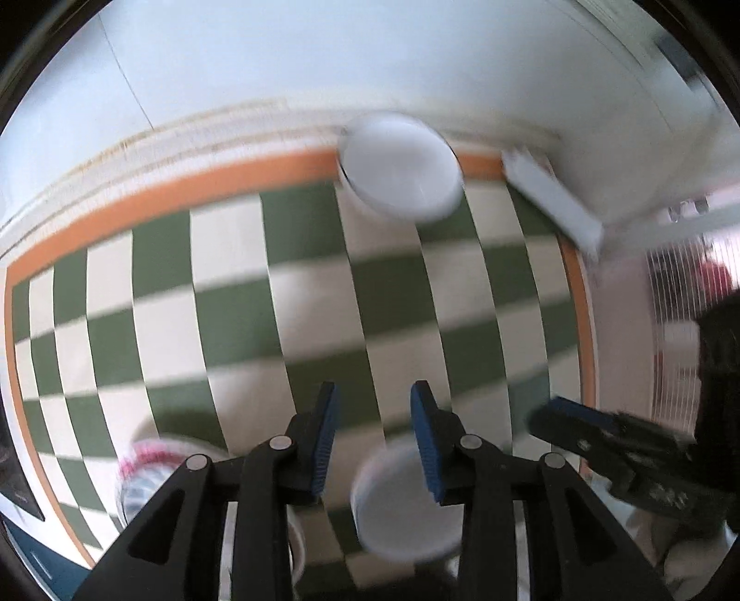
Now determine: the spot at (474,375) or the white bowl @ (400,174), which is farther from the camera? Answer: spot at (474,375)
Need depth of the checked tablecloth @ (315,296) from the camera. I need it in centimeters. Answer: 25.7
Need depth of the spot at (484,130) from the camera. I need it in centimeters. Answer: 31.0
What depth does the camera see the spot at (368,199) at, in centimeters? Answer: 21.7
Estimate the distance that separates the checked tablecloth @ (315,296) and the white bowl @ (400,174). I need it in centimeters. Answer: 13.8
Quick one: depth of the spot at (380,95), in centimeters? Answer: 24.4
